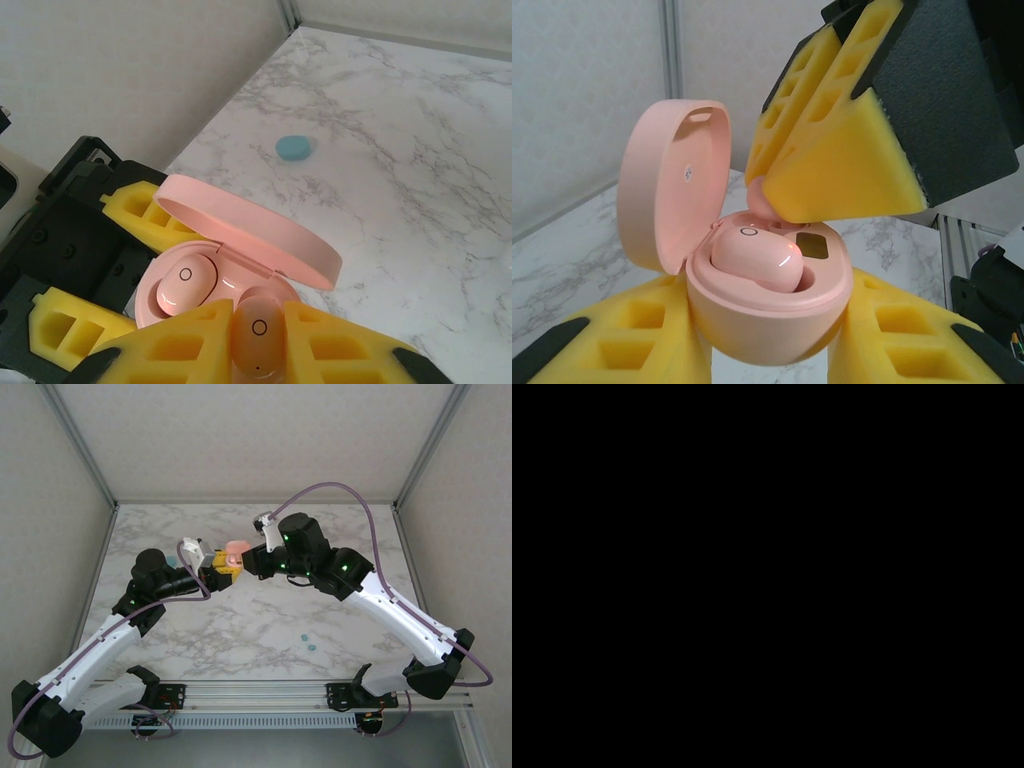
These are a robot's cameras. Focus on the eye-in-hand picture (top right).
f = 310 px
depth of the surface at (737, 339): 61 mm
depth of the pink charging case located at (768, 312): 58 mm
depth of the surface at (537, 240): 550 mm
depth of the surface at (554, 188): 618 mm
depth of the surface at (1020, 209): 671 mm
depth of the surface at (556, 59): 548 mm
